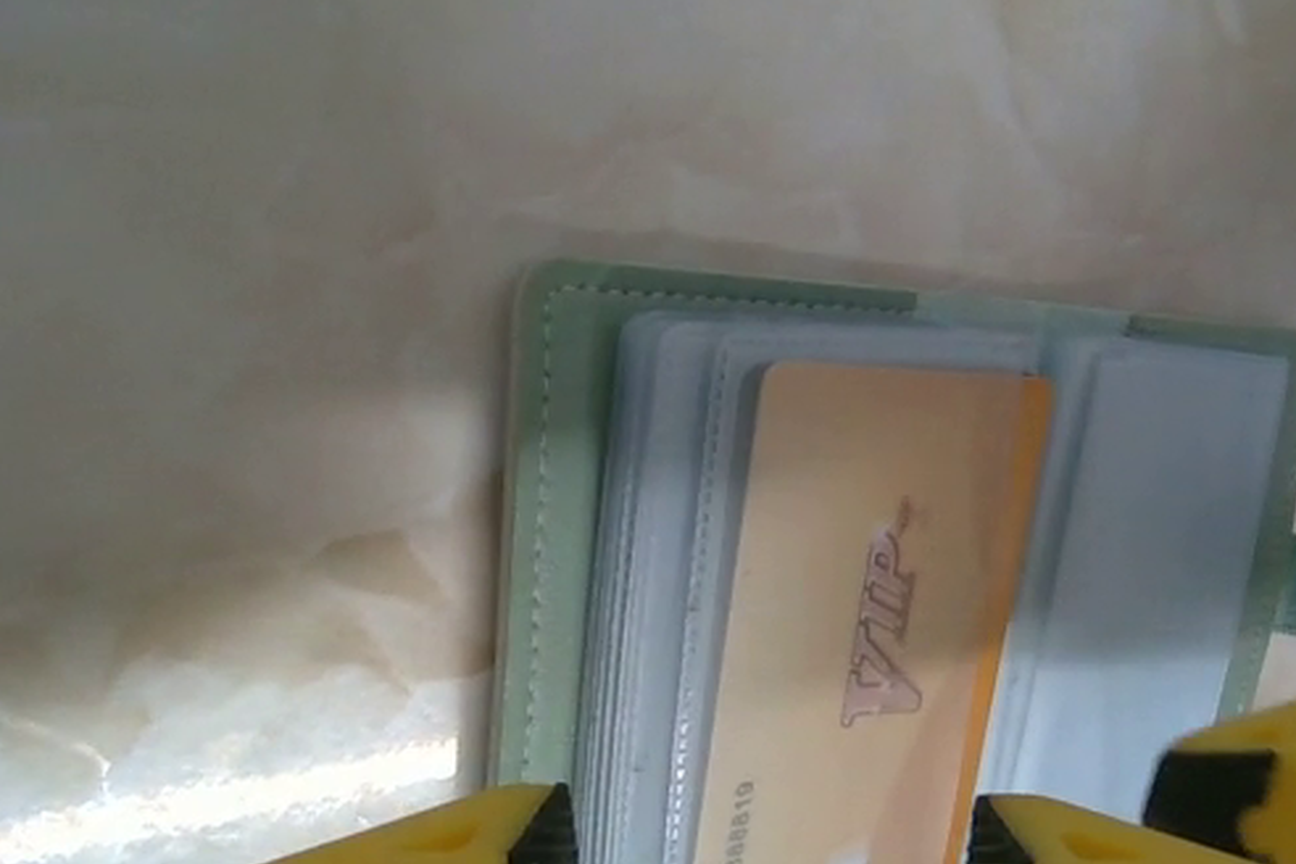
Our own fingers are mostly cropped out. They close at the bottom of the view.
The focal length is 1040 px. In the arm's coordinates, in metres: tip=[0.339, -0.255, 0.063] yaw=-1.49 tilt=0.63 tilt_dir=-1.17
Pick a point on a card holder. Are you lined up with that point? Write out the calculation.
Card holder: pixel (551, 536)
Spot straight below the gripper: (581, 669)
Error right in the picture: about -0.001 m
Error up in the picture: about 0.015 m
Picture right, in the arm's axes = (cos(yaw), sin(yaw)) = (cos(-1.49), sin(-1.49)) = (0.081, -0.997)
Picture up, in the arm's axes = (-sin(yaw), cos(yaw)) = (0.997, 0.081)
Move = error right * picture right + error up * picture up = -0.001 * (0.081, -0.997) + 0.015 * (0.997, 0.081) = (0.015, 0.002) m
Target = tip + move = (0.339, -0.255) + (0.015, 0.002) = (0.354, -0.253) m
Length of the move = sqrt(0.015^2 + 0.002^2) = 0.015 m
Lined up (within 0.02 m)? 0.015 < 0.02, so yes
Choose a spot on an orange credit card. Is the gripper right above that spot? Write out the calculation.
Orange credit card: pixel (875, 641)
Spot straight below the gripper: (581, 669)
Error right in the picture: about 0.041 m
Error up in the picture: about -0.004 m
Picture right, in the arm's axes = (cos(yaw), sin(yaw)) = (cos(-1.49), sin(-1.49)) = (0.081, -0.997)
Picture up, in the arm's axes = (-sin(yaw), cos(yaw)) = (0.997, 0.081)
Move = error right * picture right + error up * picture up = 0.041 * (0.081, -0.997) + (-0.004) * (0.997, 0.081) = (-0.001, -0.041) m
Target = tip + move = (0.339, -0.255) + (-0.001, -0.041) = (0.338, -0.296) m
Length of the move = sqrt((-0.001)^2 + (-0.041)^2) = 0.041 m
Lined up (within 0.02 m)? 0.041 >= 0.02, so no
